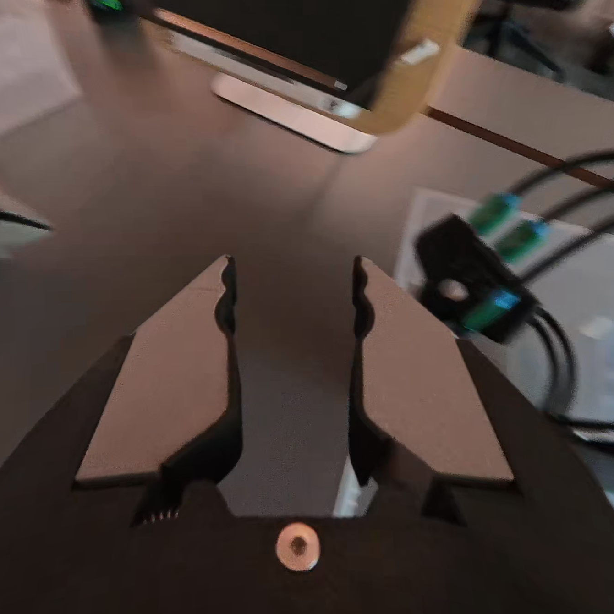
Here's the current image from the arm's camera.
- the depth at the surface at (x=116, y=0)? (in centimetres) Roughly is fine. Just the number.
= 52
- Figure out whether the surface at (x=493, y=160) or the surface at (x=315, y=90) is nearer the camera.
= surface at (x=315, y=90)
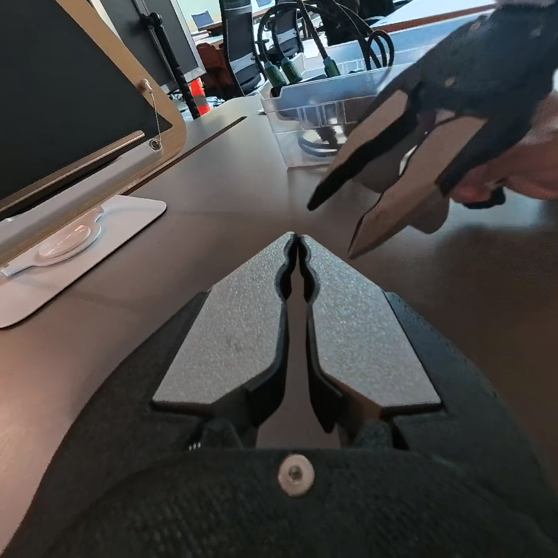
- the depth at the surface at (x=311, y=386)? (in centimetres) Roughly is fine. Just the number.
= 8
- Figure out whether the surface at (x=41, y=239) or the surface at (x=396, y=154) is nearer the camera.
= surface at (x=396, y=154)
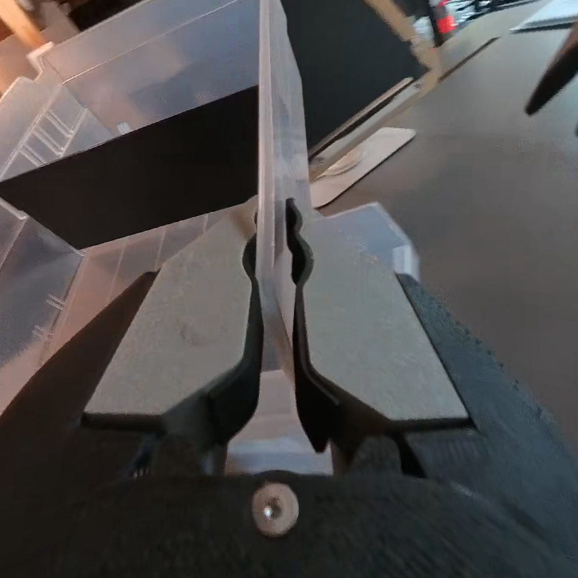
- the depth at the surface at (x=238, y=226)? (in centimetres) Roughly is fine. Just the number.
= 11
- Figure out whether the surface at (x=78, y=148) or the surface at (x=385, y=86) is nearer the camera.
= surface at (x=78, y=148)
